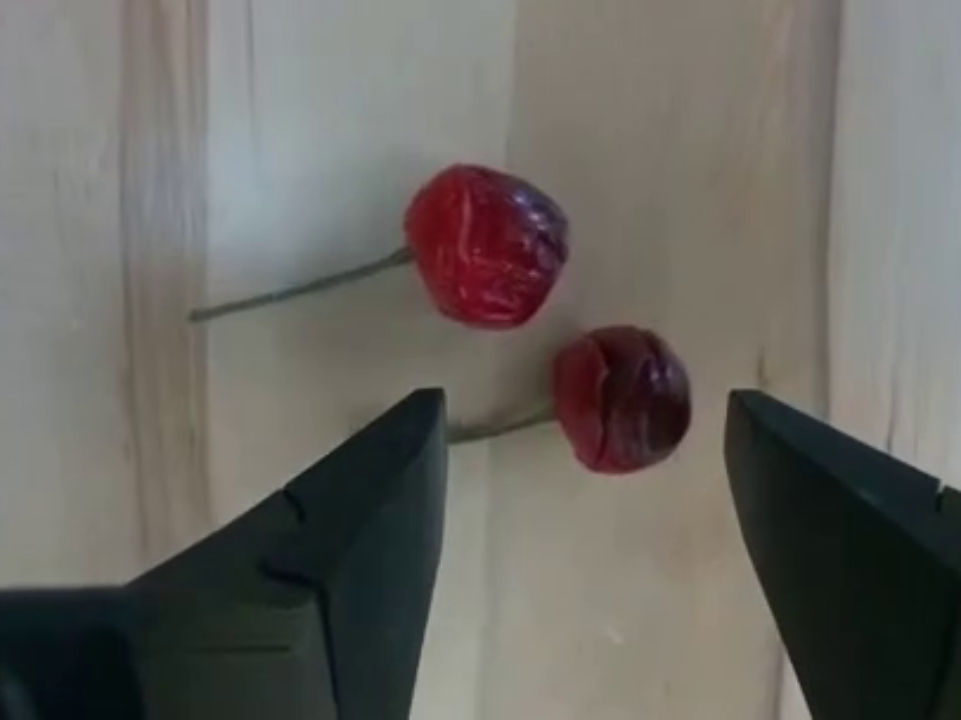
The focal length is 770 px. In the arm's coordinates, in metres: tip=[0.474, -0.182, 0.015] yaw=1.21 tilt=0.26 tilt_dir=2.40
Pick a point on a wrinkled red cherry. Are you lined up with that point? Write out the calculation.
Wrinkled red cherry: at (618, 373)
Going straight down, the gripper lands at: (608, 418)
Offset right in the picture ~ 0.001 m
Offset up in the picture ~ 0.007 m
Picture right, in the arm's axes = (cos(yaw), sin(yaw)) = (cos(1.21), sin(1.21)) = (0.353, 0.936)
Picture up, in the arm's axes = (-sin(yaw), cos(yaw)) = (-0.936, 0.353)
Move = offset right * picture right + offset up * picture up = 0.001 * (0.353, 0.936) + 0.007 * (-0.936, 0.353) = (-0.006, 0.003) m
Target = tip + move = (0.474, -0.182) + (-0.006, 0.003) = (0.468, -0.179) m
Distance to move = sqrt((-0.006)**2 + 0.003**2) = 0.007 m
Lined up (within 0.02 m)? 0.007 < 0.02, so yes
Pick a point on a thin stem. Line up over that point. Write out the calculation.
Thin stem: at (387, 261)
Going straight down, the gripper lands at: (608, 418)
Offset right in the picture ~ -0.032 m
Offset up in the picture ~ 0.021 m
Picture right, in the arm's axes = (cos(yaw), sin(yaw)) = (cos(1.21), sin(1.21)) = (0.353, 0.936)
Picture up, in the arm's axes = (-sin(yaw), cos(yaw)) = (-0.936, 0.353)
Move = offset right * picture right + offset up * picture up = -0.032 * (0.353, 0.936) + 0.021 * (-0.936, 0.353) = (-0.031, -0.023) m
Target = tip + move = (0.474, -0.182) + (-0.031, -0.023) = (0.443, -0.205) m
Distance to move = sqrt((-0.031)**2 + (-0.023)**2) = 0.039 m
Lined up before the move (within 0.02 m)? 0.039 >= 0.02, so no
